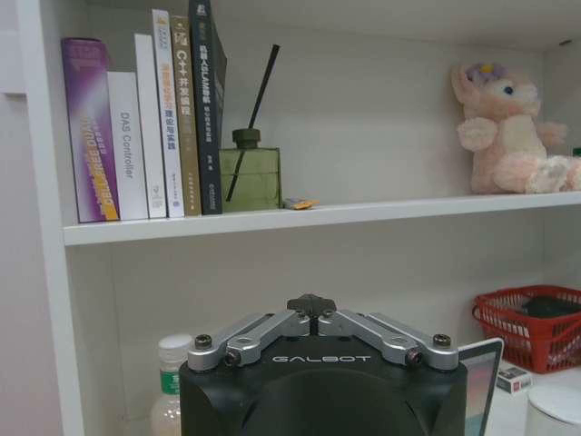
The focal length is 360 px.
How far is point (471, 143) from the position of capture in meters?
0.68

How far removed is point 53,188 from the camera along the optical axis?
0.34 meters

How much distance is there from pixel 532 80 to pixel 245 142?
74.2 centimetres

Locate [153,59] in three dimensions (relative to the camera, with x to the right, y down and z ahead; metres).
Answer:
(-0.160, -0.189, 0.410)

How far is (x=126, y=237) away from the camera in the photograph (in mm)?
365

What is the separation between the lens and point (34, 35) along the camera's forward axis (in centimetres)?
32.7

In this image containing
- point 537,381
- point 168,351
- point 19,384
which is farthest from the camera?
point 537,381

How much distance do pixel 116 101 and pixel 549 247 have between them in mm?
969

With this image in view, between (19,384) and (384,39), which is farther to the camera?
(384,39)

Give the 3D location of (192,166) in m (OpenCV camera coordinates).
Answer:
(-0.120, -0.067, 0.428)

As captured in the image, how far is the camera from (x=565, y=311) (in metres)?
0.77

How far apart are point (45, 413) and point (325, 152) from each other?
25.61 inches

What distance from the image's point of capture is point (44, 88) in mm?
332

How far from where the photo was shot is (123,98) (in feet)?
1.33

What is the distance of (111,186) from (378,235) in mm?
506

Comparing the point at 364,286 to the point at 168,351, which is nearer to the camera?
the point at 168,351

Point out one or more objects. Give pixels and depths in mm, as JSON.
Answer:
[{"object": "green diffuser bottle", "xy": [247, 173], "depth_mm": 514}]

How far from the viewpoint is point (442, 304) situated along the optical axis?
79.3cm
